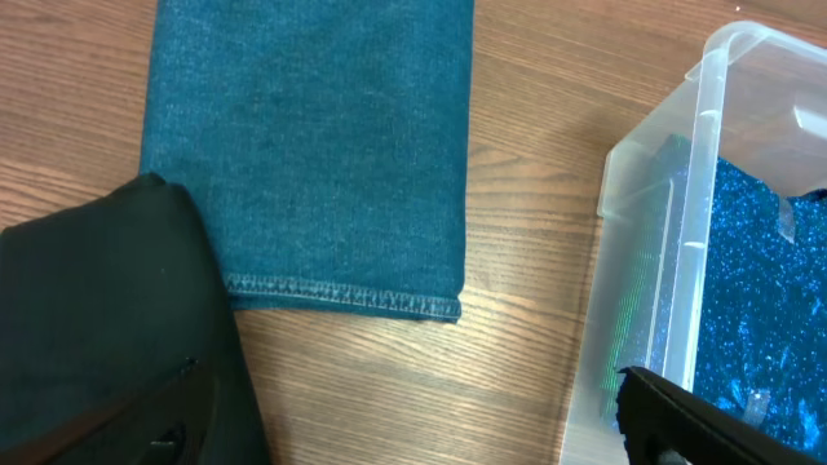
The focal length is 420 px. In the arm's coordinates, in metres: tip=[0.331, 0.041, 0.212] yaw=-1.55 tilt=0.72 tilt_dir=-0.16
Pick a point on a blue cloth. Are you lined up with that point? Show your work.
Blue cloth: pixel (305, 127)
Where the gripper would land if lowered straight down: (366, 354)
Error right in the image ≈ -0.049 m
Error up in the image ≈ 0.148 m
Image right, in the arm's axes = (cos(yaw), sin(yaw)) = (cos(-1.55), sin(-1.55)) = (0.021, -1.000)
Image up, in the arm's axes = (-sin(yaw), cos(yaw)) = (1.000, 0.021)
Move = error right × image right + error up × image up = -0.049 × (0.021, -1.000) + 0.148 × (1.000, 0.021) = (0.147, 0.052) m
Target = tip + move = (0.331, 0.041) + (0.147, 0.052) = (0.478, 0.093) m
Length of the move = √(0.147² + 0.052²) = 0.156 m
Lined up (within 0.02 m)? 0.156 ≥ 0.02, so no
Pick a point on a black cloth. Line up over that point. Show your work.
Black cloth: pixel (116, 308)
Where the gripper would land if lowered straight down: (366, 354)
Error right in the image ≈ -0.140 m
Error up in the image ≈ 0.024 m
Image right, in the arm's axes = (cos(yaw), sin(yaw)) = (cos(-1.55), sin(-1.55)) = (0.021, -1.000)
Image up, in the arm's axes = (-sin(yaw), cos(yaw)) = (1.000, 0.021)
Move = error right × image right + error up × image up = -0.140 × (0.021, -1.000) + 0.024 × (1.000, 0.021) = (0.021, 0.141) m
Target = tip + move = (0.331, 0.041) + (0.021, 0.141) = (0.352, 0.182) m
Length of the move = √(0.021² + 0.141²) = 0.143 m
Lined up before the move (within 0.02 m)? 0.143 ≥ 0.02, so no
